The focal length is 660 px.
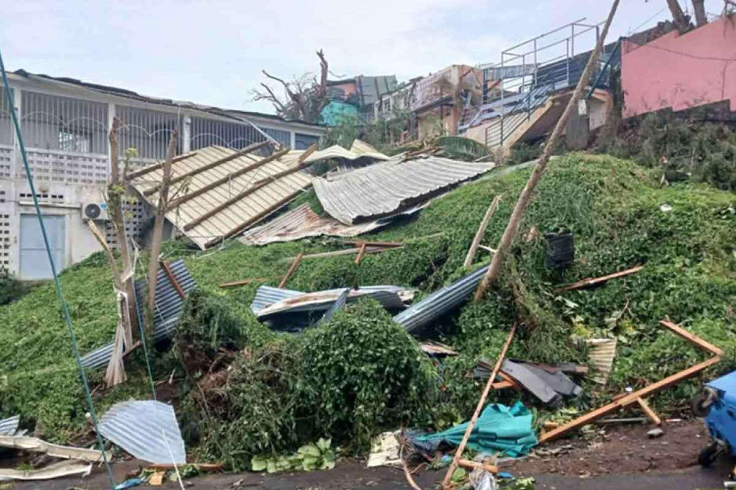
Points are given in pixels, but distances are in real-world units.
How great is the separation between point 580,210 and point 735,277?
2411 millimetres

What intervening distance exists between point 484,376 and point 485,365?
0.43 ft

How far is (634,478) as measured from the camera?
16.3 ft

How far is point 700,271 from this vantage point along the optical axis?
26.2 feet

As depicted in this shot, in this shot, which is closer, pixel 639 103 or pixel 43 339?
pixel 43 339

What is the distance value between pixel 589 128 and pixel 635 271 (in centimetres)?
880

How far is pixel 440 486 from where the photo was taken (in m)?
5.08

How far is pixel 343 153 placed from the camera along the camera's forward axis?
1792cm

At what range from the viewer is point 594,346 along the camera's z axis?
24.5 feet

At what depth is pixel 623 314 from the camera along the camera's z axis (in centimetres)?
800

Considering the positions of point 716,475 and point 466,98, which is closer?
point 716,475

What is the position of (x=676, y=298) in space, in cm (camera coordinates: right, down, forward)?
(358, 62, 769)

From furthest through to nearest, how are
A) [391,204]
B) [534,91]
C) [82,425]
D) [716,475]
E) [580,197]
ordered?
[534,91]
[391,204]
[580,197]
[82,425]
[716,475]

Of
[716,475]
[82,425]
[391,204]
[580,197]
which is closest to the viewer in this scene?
[716,475]

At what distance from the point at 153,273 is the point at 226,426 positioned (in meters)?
2.66

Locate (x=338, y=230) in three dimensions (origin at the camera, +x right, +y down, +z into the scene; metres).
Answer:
(-0.59, -0.30, 13.14)

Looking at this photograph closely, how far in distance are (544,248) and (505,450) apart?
3.49 m

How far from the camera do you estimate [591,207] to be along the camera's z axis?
992 centimetres

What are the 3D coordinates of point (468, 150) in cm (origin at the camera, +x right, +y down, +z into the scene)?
(267, -251, 1752)

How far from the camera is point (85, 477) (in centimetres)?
655

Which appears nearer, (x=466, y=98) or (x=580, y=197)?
(x=580, y=197)

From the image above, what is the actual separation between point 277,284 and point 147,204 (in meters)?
7.40

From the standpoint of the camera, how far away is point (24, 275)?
49.9 feet
